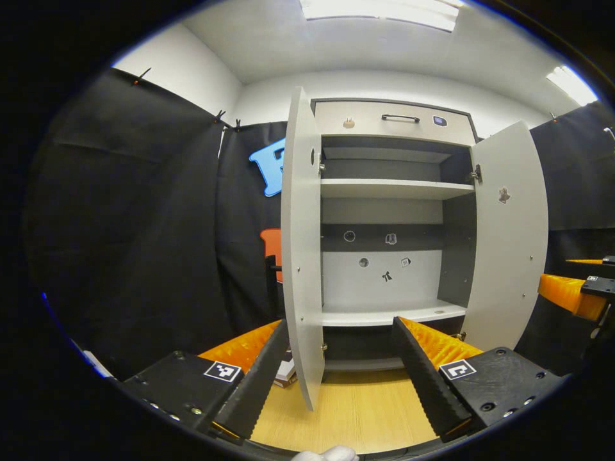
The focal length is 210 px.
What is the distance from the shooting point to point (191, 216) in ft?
2.77

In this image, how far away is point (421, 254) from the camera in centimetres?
71.4

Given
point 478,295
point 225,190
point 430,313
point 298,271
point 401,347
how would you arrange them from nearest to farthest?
point 401,347
point 298,271
point 478,295
point 430,313
point 225,190

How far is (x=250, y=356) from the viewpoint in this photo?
0.10m

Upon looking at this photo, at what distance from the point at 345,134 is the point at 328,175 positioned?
0.877ft

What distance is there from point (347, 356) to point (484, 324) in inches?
18.43

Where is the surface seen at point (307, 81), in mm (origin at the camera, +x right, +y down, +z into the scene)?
(-77, -1467, 1344)

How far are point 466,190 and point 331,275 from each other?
59.5cm

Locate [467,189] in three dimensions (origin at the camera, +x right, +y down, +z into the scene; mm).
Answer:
(452, -139, 445)

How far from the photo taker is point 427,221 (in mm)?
707

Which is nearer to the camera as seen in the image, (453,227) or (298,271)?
(298,271)

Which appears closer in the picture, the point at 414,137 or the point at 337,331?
the point at 414,137

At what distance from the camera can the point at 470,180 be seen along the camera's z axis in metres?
0.45

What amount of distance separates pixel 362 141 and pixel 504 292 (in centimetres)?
60.9

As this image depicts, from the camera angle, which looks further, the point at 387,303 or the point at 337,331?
the point at 387,303

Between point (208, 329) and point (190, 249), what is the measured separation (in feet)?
1.47

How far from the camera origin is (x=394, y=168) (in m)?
0.72

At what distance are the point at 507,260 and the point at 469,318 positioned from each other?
0.26m

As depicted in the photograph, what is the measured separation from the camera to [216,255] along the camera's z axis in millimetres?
992

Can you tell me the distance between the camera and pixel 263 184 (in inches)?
39.92

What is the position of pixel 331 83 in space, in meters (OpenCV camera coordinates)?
(0.128, -1.422, 1.316)

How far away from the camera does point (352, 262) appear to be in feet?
2.51

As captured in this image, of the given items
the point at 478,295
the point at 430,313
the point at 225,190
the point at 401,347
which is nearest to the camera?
the point at 401,347
